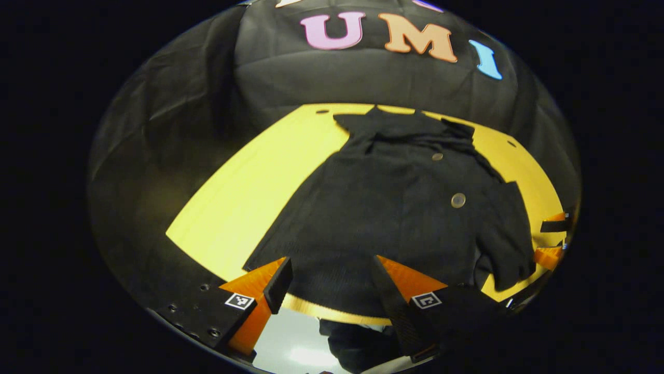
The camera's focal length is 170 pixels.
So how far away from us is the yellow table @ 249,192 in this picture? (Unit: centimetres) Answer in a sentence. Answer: Along the camera's viewing axis, the yellow table @ 249,192 is 24.3 cm out.
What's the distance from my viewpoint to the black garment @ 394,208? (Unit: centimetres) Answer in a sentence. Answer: In camera coordinates, the black garment @ 394,208 has a depth of 18.6 cm.
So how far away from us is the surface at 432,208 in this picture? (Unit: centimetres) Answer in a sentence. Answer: The camera is separated from the surface at 432,208 by 17.4 cm.
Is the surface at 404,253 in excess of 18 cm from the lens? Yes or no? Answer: no
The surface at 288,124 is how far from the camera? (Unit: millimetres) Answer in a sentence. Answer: The surface at 288,124 has a depth from the camera of 469 mm.
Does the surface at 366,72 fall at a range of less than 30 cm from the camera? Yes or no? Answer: no
